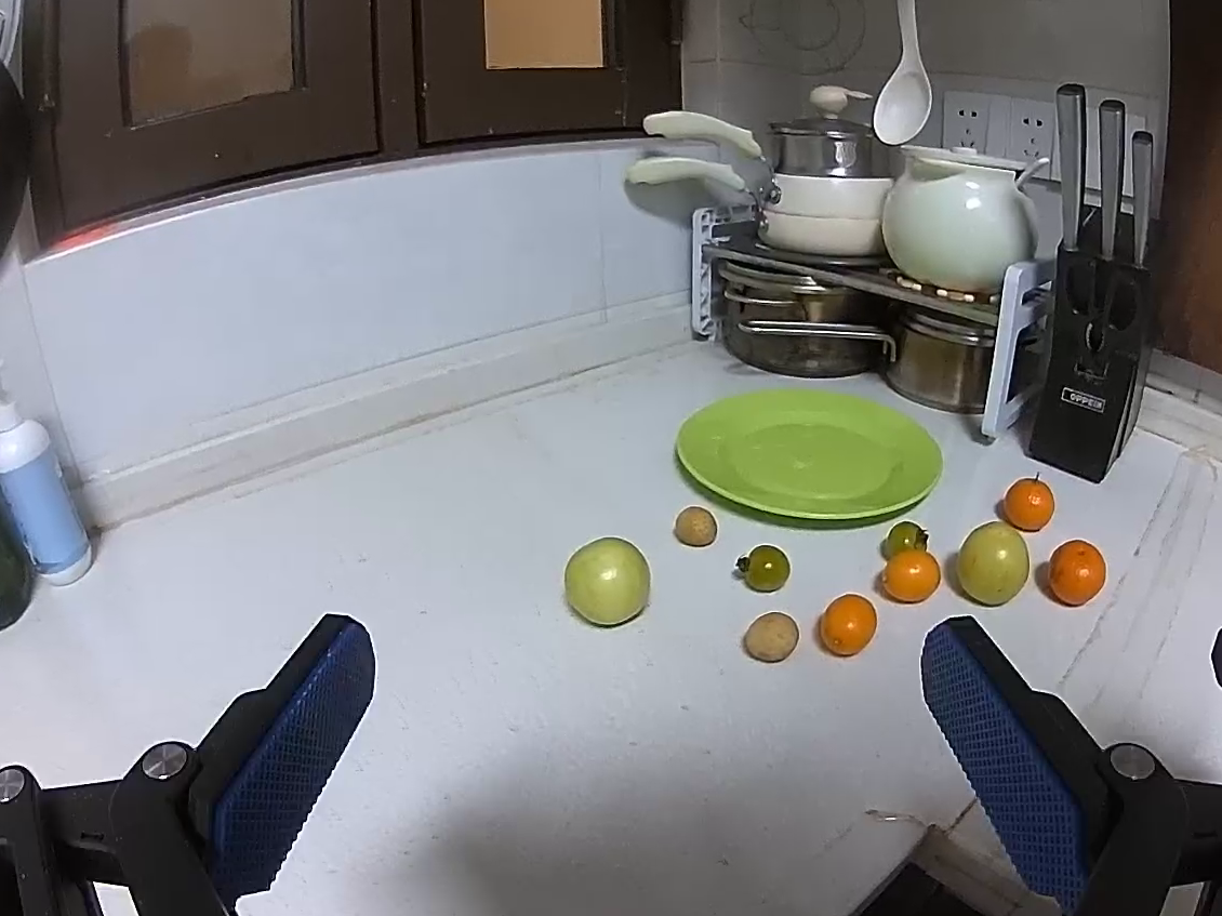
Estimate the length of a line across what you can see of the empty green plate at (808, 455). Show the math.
Actual size ≈ 22.3 cm
Opposite edges: (674, 448), (943, 465)
Size in the image = sqrt((943 - 674)^2 + (465 - 448)^2) = 270 px
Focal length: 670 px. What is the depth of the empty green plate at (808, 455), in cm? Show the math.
Distance = focal length * actual size / size in the image = 670 * 22.3 / 270 = 55.3 cm
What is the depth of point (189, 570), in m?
0.416
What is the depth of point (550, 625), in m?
0.383
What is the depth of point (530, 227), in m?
0.666
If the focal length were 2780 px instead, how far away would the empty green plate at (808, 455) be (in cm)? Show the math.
Distance = focal length * actual size / size in the image = 2780 * 22.3 / 270 = 229.6 cm
